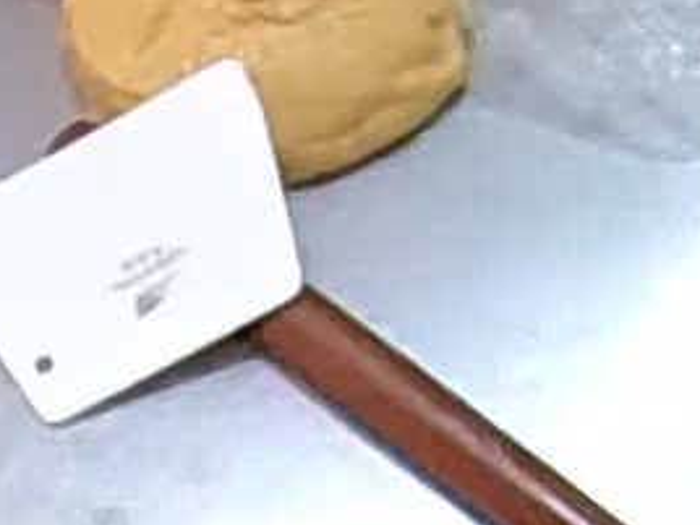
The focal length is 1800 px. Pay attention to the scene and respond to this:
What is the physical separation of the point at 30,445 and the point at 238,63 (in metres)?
0.15

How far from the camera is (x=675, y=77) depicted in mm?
680

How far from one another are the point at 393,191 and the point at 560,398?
10.3 centimetres

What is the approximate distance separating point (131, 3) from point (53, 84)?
0.141 ft

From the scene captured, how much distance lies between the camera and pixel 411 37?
2.224ft

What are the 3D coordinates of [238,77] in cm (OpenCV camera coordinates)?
(-4.0, -6.7, 64.8)

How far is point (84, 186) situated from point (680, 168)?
0.733 feet

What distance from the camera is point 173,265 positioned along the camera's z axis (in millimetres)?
644

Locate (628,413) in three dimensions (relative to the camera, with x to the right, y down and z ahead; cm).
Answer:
(10.0, 5.4, 65.1)

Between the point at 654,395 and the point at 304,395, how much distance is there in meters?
0.13

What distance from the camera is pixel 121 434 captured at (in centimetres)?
64.1

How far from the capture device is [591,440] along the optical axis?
0.65 meters

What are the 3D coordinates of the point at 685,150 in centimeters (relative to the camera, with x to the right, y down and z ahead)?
(12.7, -4.3, 68.0)

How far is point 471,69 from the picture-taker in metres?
0.69

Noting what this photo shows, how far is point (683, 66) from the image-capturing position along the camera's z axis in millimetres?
680

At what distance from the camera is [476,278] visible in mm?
679

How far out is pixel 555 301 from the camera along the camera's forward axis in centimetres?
67.0
